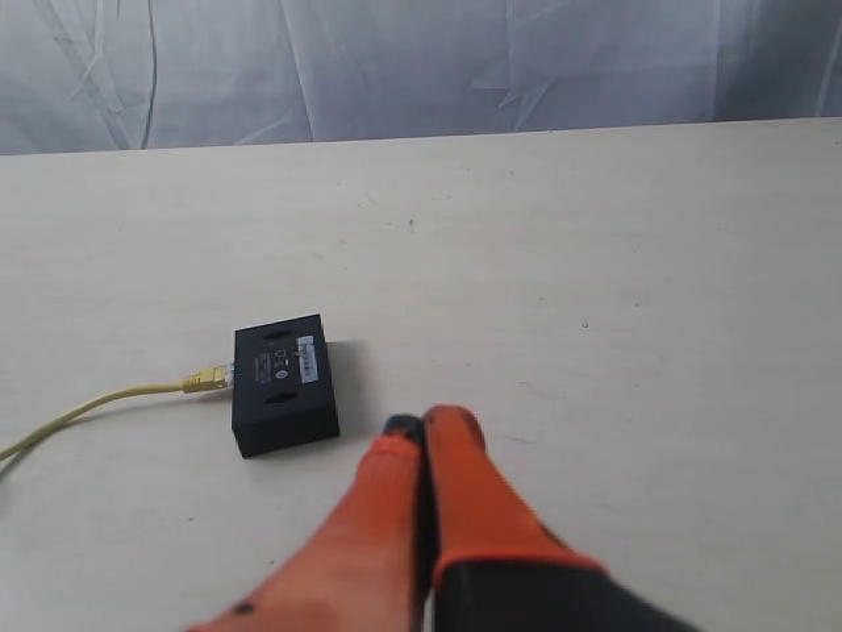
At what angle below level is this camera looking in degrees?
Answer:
38°
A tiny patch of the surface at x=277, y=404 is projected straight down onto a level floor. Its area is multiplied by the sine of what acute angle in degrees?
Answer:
88°
